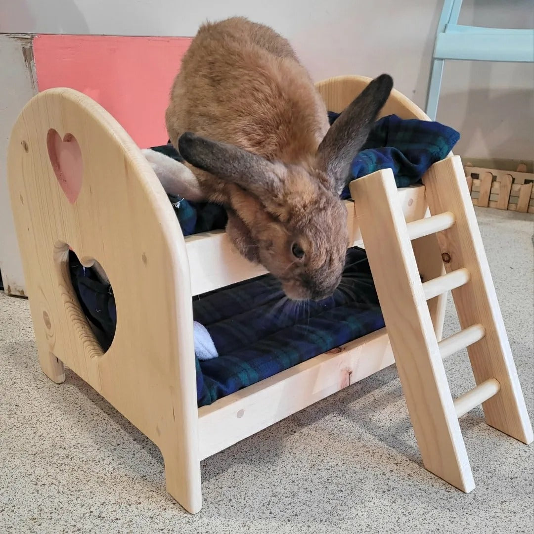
To pick up the wooden slat located at (411, 329), how wide is it across?
Answer:
4.1cm
I'd like the distance from the camera to the heart-shaped cutout located at (66, 162).
Answer:
74.3cm
longest dimension the ladder rail located at (419, 321)
Answer:
33.8cm
